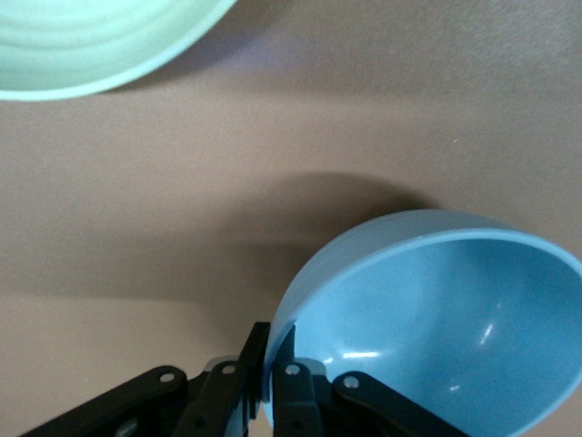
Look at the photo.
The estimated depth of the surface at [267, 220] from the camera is 167 mm.
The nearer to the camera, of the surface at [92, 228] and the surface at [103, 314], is the surface at [92, 228].
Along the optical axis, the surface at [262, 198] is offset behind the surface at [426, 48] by 28 mm.
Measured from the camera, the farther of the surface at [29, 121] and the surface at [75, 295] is the surface at [75, 295].
